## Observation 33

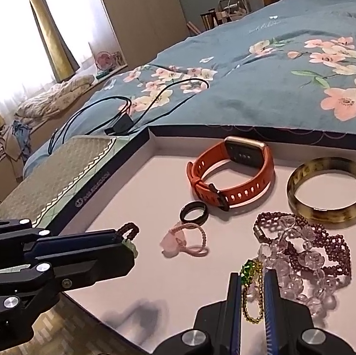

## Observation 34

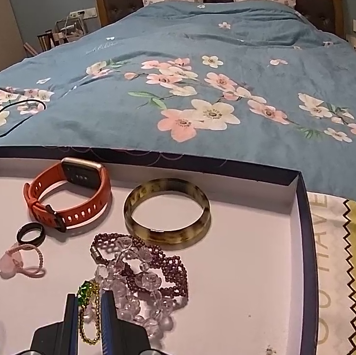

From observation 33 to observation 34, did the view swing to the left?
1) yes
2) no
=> 2
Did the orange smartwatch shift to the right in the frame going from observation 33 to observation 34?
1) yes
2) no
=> 2
